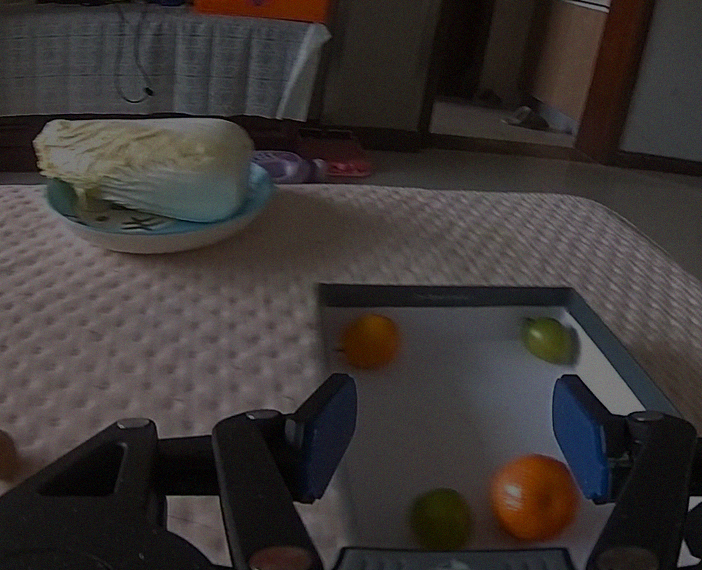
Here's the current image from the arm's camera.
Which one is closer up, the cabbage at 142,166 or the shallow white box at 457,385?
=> shallow white box
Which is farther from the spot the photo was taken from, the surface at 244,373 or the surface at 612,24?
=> surface at 612,24
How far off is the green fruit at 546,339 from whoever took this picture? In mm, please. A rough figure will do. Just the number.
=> 356
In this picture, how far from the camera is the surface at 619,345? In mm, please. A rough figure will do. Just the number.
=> 314
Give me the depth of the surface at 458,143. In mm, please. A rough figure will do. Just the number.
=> 2529
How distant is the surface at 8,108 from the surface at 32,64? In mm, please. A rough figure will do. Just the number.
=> 166
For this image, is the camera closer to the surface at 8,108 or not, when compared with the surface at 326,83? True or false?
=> True.
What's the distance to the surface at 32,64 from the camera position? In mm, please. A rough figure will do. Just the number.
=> 1519
